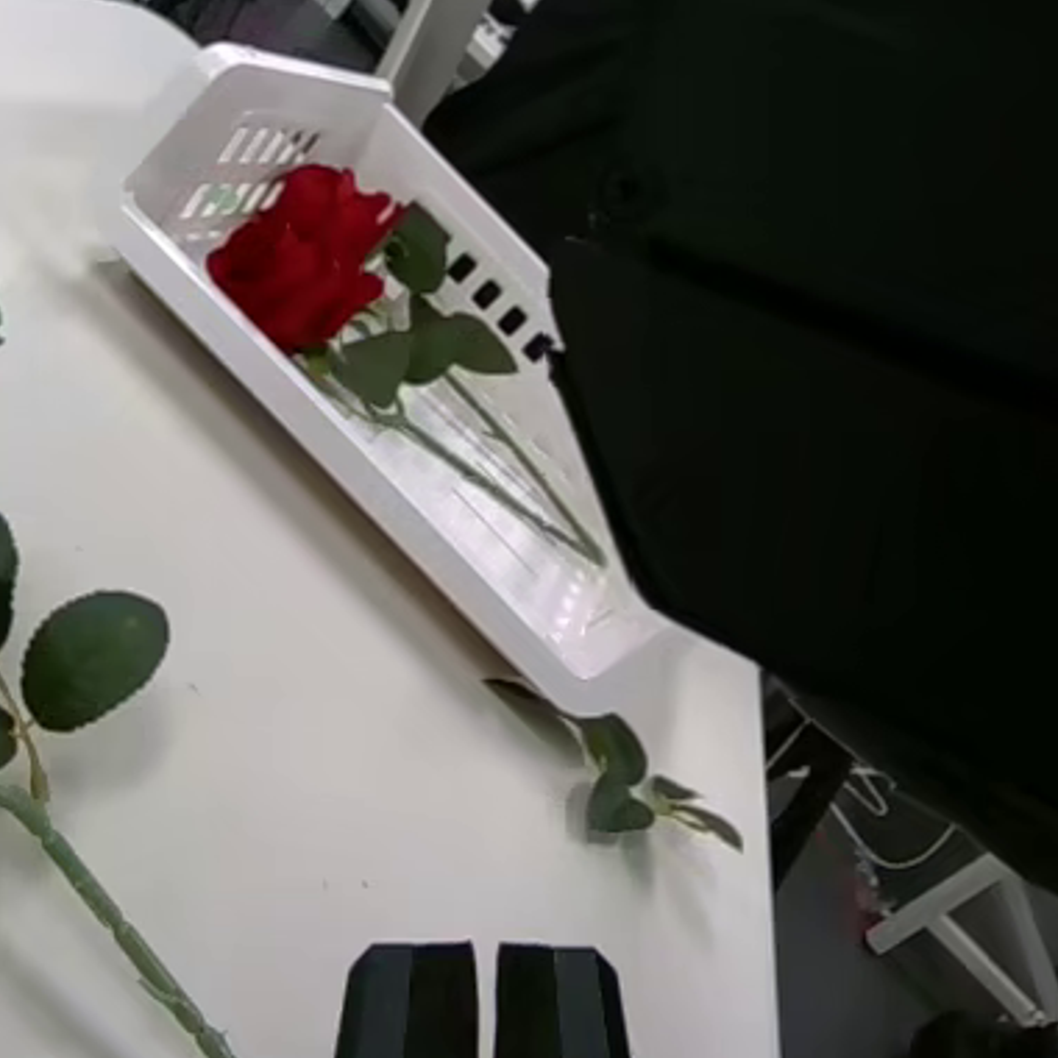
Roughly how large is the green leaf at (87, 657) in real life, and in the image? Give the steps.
Actual size ≈ 4.3 cm
Endpoints: (25, 699), (159, 609)
Apparent size = √((159 − 25)² + (699 − 609)²) = 161 px
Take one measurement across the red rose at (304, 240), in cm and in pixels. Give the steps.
Actual size ≈ 7.5 cm
Endpoints: (270, 206), (368, 304)
Apparent size = √((368 − 270)² + (304 − 206)²) = 139 px
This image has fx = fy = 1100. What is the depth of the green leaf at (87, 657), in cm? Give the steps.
Depth = focal length × actual size / apparent size = 1100 × 4.3 / 161 = 29.4 cm
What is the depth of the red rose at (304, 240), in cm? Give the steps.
Depth = focal length × actual size / apparent size = 1100 × 7.5 / 139 = 59.4 cm
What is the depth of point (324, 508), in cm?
54.1
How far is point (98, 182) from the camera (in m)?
0.52
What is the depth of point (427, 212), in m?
0.71
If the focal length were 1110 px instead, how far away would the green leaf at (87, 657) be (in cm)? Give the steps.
Depth = focal length × actual size / apparent size = 1110 × 4.3 / 161 = 29.6 cm
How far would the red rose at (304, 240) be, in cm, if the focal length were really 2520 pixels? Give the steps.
Depth = focal length × actual size / apparent size = 2520 × 7.5 / 139 = 136.0 cm
